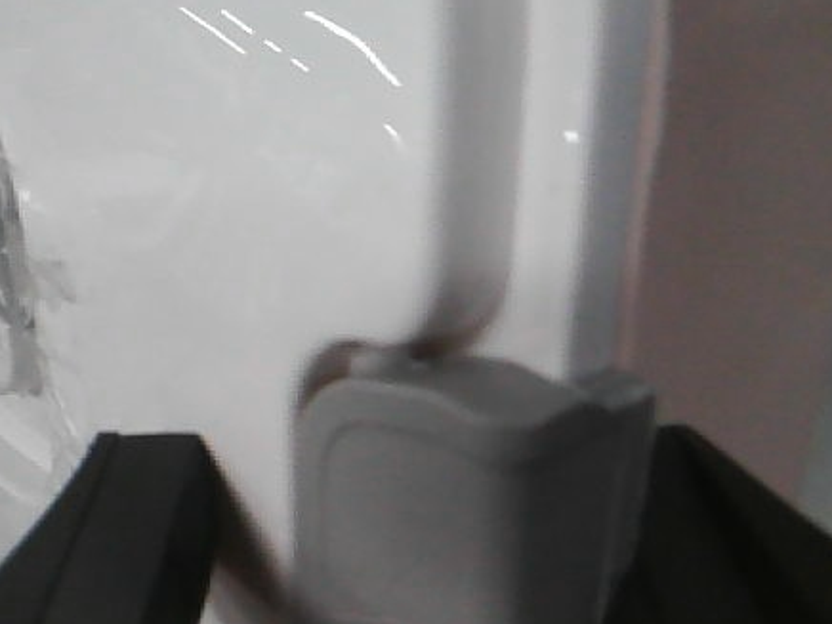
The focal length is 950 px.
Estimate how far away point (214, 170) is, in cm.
10.4
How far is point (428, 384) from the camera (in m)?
0.08
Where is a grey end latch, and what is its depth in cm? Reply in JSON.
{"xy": [472, 487], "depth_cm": 7.9}
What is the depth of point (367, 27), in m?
0.09
